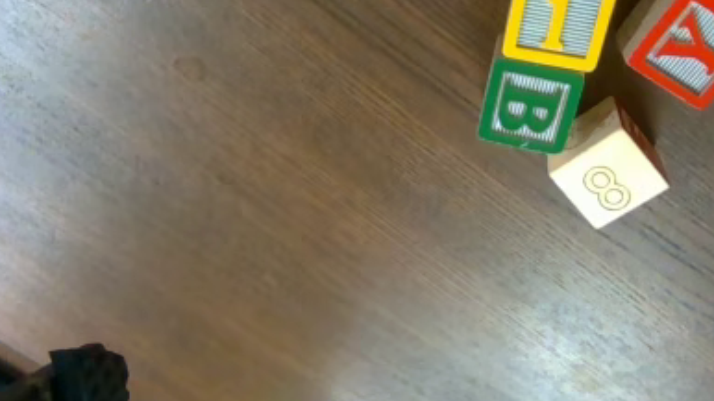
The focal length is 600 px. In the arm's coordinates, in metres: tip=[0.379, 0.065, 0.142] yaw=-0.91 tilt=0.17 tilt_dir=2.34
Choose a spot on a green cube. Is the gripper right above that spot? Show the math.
Green cube: at (533, 91)
Where the gripper would land: (478, 100)
Gap right in the image ~ 0.018 m
Gap up in the image ~ 0.005 m
Image right, in the arm's axes = (cos(yaw), sin(yaw)) = (cos(-0.91), sin(-0.91)) = (0.614, -0.790)
Image up, in the arm's axes = (-sin(yaw), cos(yaw)) = (0.790, 0.614)
Move = gap right * image right + gap up * image up = 0.018 * (0.614, -0.790) + 0.005 * (0.790, 0.614) = (0.015, -0.011) m
Target = tip + move = (0.379, 0.065) + (0.015, -0.011) = (0.394, 0.054) m
Distance to move = sqrt(0.015**2 + (-0.011)**2) = 0.019 m
Lined up (within 0.02 m)? 0.019 < 0.02, so yes
